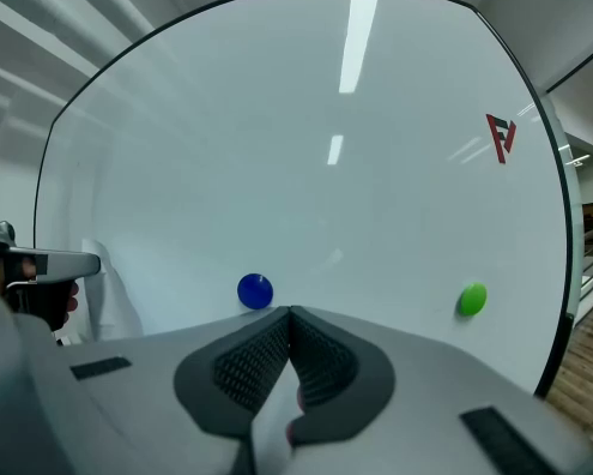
Seen from the camera, which is farther off, the point at (363, 272) or the point at (314, 340)?
the point at (363, 272)
what depth is the point at (211, 248) at
approx. 14.5 cm
What's the camera's distance to the point at (359, 203)?
approx. 13.3 cm
